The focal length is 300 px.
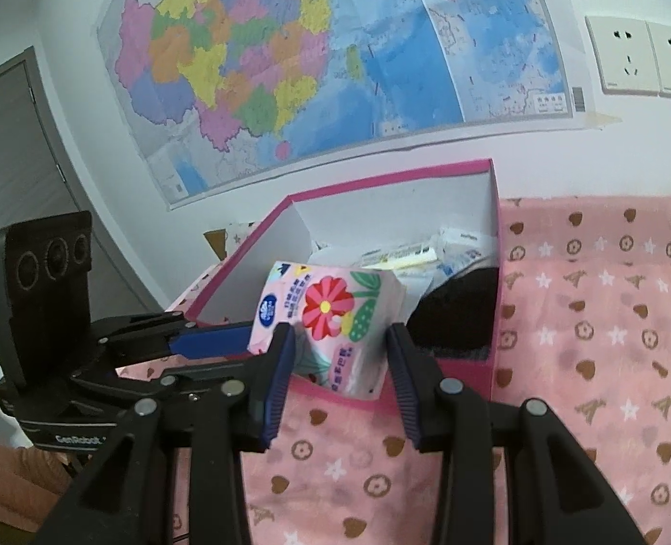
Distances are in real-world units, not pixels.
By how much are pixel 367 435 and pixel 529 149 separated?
1.110ft

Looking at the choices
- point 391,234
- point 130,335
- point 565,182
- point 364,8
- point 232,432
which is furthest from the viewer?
point 391,234

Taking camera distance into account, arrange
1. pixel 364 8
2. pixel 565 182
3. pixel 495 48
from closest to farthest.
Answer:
pixel 495 48, pixel 364 8, pixel 565 182

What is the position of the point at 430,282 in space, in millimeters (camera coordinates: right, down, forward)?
(86, 9, 262)

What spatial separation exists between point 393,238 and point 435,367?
0.328 m

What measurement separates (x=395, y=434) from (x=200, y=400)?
194mm

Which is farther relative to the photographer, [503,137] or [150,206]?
[150,206]

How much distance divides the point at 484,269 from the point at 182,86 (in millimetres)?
584

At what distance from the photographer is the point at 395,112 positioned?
12.29 inches

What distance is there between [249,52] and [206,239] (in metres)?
0.530

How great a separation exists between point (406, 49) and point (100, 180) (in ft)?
4.415

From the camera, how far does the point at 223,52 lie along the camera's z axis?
1.136 ft

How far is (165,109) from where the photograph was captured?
19.39 inches

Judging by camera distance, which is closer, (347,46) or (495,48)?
(495,48)

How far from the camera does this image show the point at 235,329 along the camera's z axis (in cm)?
16.0

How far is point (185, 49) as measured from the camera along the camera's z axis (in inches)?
14.45

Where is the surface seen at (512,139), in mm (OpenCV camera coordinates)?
(200, -147, 266)

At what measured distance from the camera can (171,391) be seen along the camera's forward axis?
0.105 metres

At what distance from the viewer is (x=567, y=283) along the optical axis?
0.242m

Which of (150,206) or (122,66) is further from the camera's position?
(150,206)

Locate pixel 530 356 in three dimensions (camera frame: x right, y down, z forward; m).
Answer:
(0.169, 0.075, 0.211)

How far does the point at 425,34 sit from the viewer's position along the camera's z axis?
0.752 ft

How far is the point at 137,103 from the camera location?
1.711 ft
